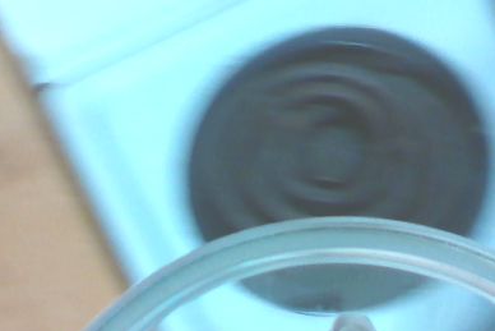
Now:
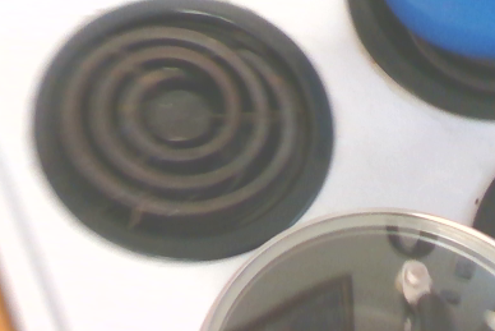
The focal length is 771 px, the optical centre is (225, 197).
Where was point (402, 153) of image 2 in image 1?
out of view
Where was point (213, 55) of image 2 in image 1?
[361, 86]
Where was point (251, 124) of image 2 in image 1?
[419, 153]
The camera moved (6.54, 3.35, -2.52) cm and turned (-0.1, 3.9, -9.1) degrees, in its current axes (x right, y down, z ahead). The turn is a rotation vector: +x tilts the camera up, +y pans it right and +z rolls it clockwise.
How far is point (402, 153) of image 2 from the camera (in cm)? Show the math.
Match in image 1: out of view, so can't triangulate
Depth ~ 47.4 cm
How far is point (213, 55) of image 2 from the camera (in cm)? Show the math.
Match in image 1: (361, 86)
Lens distortion: small
With the camera's turn undone = (361, 86) rotated by (0.1, -3.9, 9.1) degrees = (323, 104)
Disparity in x = 323 - 213 = 110 px
Pixels from centre = 323 - 225 = 98 px
Depth = (focal length * move right - pixels from centre * move ahead) / disparity = (771 * 6.54 - 98 * (-2.52)) / 110 = (5042.34 - (-246.96)) / 110 = 5289.3 / 110 = 48.1 cm
